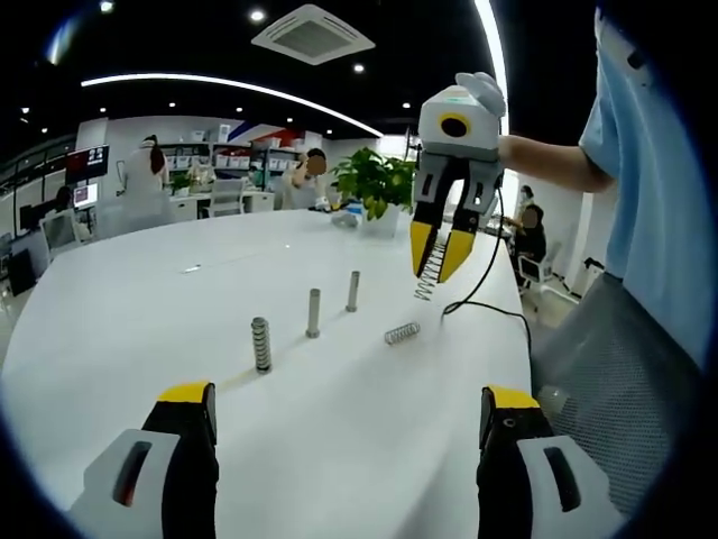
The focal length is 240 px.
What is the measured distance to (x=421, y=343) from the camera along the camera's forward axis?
284 millimetres

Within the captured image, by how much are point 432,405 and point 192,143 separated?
6.277m

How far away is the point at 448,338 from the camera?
297mm

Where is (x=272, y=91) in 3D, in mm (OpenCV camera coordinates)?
(-1532, -3570, 3262)

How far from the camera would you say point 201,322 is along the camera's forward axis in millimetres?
257

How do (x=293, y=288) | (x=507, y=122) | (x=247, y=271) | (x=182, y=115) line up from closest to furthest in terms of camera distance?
1. (x=293, y=288)
2. (x=247, y=271)
3. (x=507, y=122)
4. (x=182, y=115)

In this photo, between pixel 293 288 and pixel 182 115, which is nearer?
pixel 293 288

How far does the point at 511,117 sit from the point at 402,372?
4733mm

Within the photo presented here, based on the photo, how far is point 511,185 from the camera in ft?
13.450

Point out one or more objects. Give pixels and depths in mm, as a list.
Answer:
- pins (313, 313): 259 mm

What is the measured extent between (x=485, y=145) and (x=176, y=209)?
304.5cm

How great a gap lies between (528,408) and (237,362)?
0.791 feet

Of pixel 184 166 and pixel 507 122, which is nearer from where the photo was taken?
pixel 507 122

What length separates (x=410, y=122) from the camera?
4.523 meters

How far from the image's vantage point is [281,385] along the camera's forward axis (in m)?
0.195

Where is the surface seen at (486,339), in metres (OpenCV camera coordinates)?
(0.196, 0.088, 0.301)

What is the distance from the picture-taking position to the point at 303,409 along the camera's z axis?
0.573 ft

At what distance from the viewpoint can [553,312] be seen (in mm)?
2091
